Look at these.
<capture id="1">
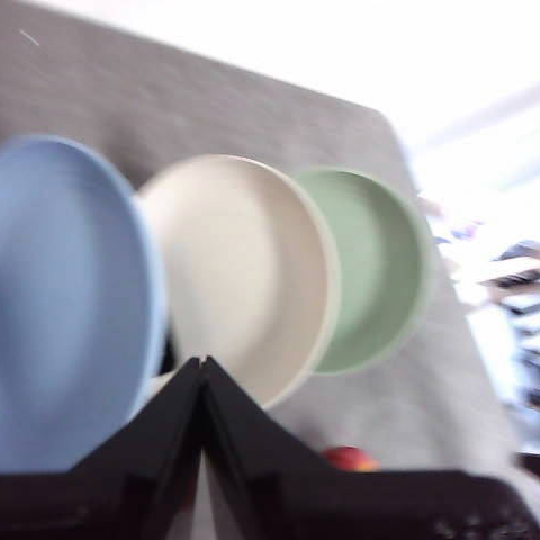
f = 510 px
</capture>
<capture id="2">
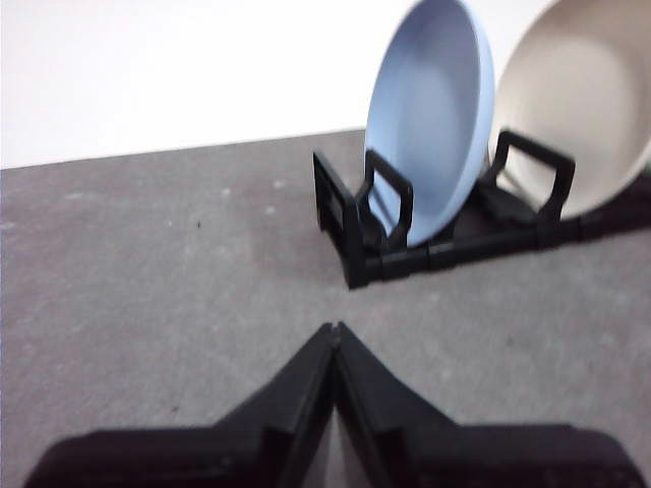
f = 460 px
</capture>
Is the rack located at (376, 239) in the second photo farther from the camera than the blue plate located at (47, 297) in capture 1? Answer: yep
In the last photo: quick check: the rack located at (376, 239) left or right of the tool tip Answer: right
